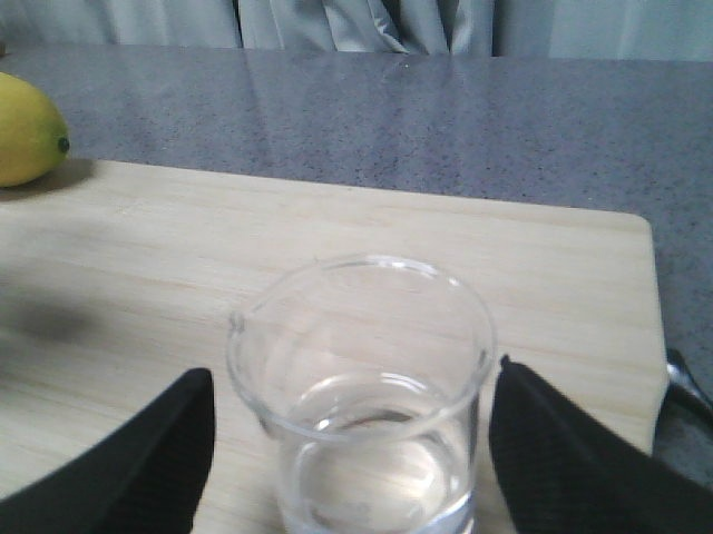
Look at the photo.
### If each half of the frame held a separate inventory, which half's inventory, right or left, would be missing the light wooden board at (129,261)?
Right.

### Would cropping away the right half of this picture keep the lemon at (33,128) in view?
Yes.

